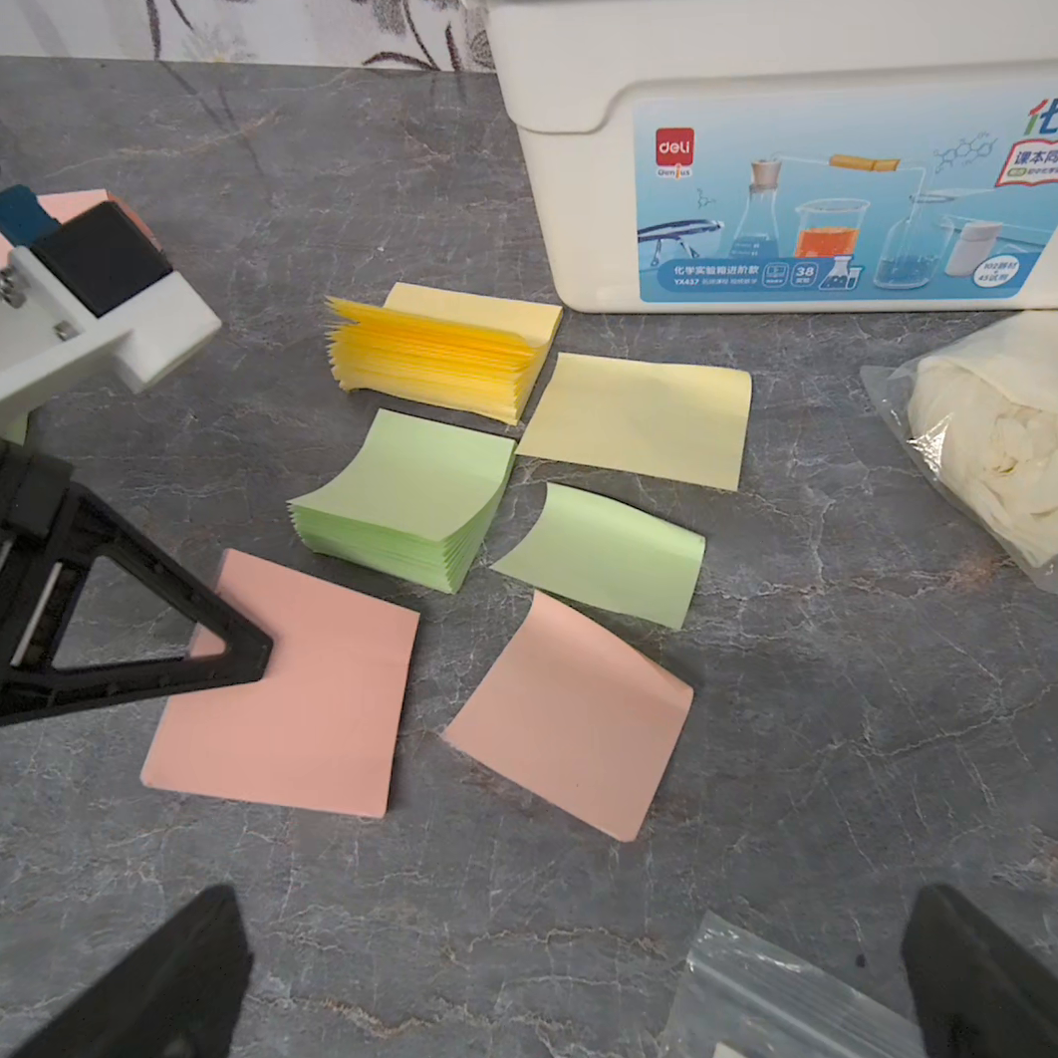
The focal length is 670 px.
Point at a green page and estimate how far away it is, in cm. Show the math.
Location: (599, 552)
Opposite edges: (531, 529), (695, 584)
Size in pixels = √((695 - 531)² + (584 - 529)²) = 173 px
Physical size ≈ 7.6 cm
Depth = focal length · physical size / size in pixels = 670 · 7.6 / 173 = 29.4 cm
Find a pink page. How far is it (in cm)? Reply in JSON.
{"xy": [287, 739], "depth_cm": 25.9}
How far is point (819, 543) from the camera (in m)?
0.29
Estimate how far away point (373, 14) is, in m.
0.51
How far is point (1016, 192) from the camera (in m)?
0.28
